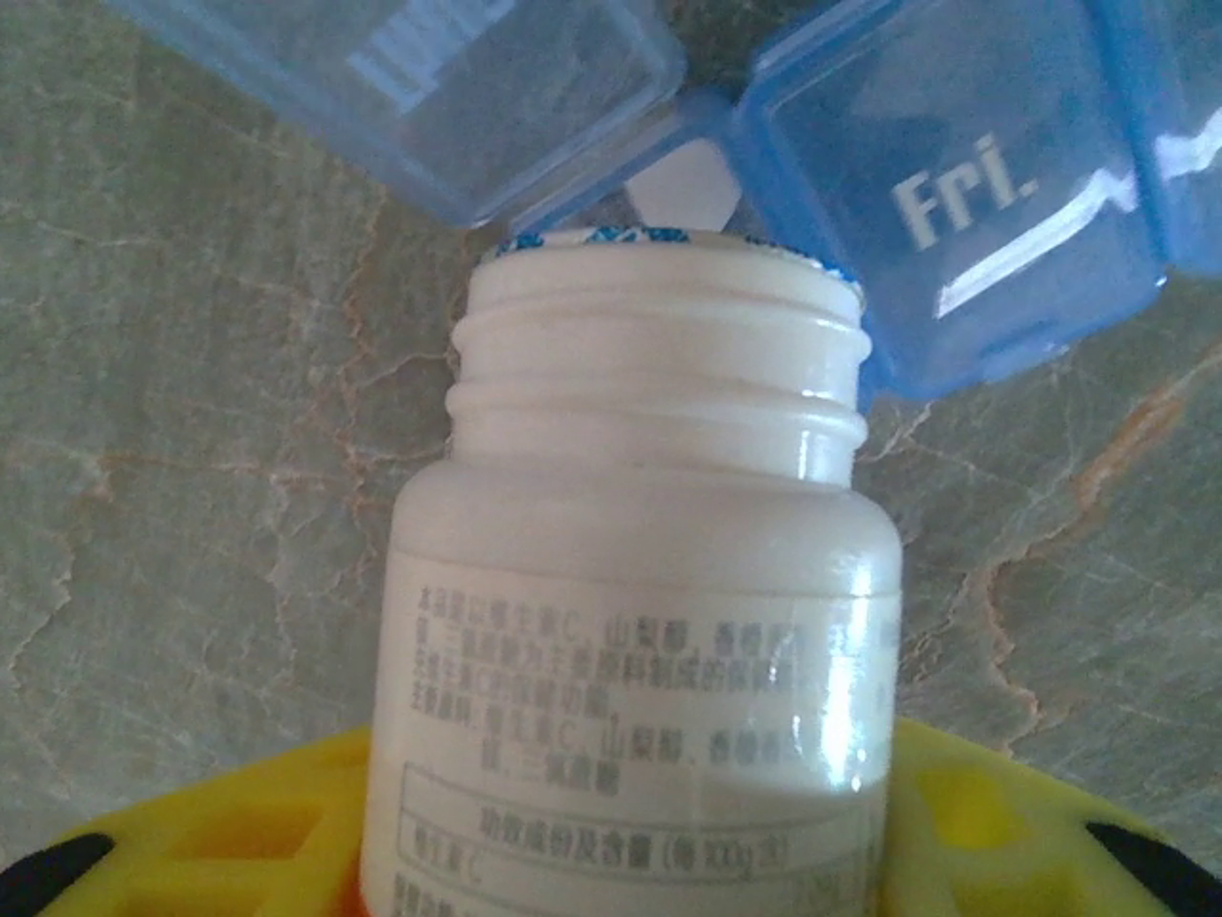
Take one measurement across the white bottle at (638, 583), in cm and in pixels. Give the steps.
Real size ≈ 4.7 cm
Opposite edges: (387, 562), (897, 605)
Apparent size = √((897 − 387)² + (605 − 562)²) = 512 px
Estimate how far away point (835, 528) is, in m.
0.063
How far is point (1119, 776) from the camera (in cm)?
15.5
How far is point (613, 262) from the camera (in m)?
0.062
